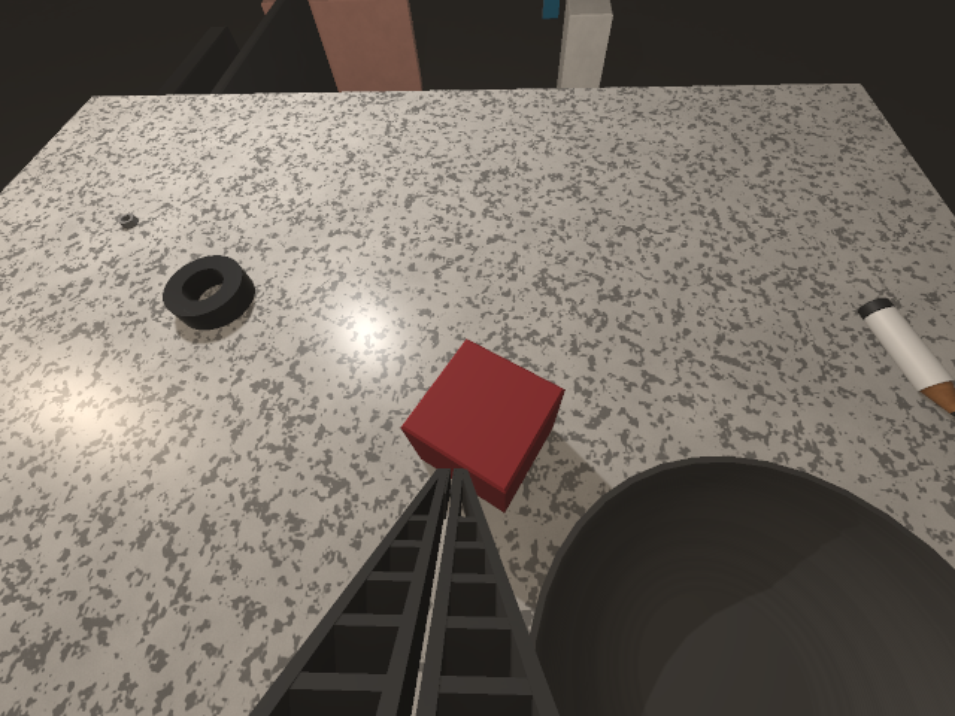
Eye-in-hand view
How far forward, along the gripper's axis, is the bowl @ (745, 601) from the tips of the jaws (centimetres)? 8.0 centimetres
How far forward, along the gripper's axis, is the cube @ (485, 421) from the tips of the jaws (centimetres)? 8.6 centimetres
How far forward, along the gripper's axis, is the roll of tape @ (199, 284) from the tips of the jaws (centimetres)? 22.1 centimetres
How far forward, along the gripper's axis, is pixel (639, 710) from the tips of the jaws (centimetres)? 5.6 centimetres
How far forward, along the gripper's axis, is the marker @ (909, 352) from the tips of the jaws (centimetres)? 15.0 centimetres
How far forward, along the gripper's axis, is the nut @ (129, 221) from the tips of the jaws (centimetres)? 27.4 centimetres
